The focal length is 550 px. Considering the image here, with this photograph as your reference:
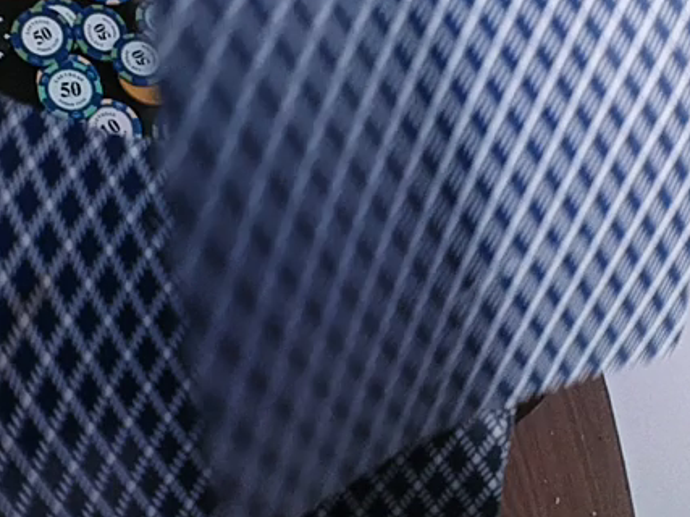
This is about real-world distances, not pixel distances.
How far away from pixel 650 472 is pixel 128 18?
0.711m

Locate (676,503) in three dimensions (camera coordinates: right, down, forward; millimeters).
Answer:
(407, 303, 545)

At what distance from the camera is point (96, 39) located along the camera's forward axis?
0.295 m

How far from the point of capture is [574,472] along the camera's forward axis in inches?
19.95

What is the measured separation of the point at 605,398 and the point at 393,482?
0.620 meters

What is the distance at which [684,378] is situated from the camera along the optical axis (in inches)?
20.72

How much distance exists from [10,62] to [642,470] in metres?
0.742

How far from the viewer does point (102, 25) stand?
0.983ft

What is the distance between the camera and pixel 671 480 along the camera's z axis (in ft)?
1.802

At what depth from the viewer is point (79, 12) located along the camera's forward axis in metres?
0.289

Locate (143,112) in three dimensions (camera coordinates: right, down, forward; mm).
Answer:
(-124, -89, 312)

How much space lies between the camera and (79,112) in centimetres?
28.2

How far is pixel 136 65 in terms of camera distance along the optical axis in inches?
12.27

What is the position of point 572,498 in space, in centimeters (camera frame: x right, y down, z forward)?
(23.6, 24.8, 49.7)

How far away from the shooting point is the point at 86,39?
290 mm

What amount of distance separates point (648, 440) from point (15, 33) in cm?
72.4
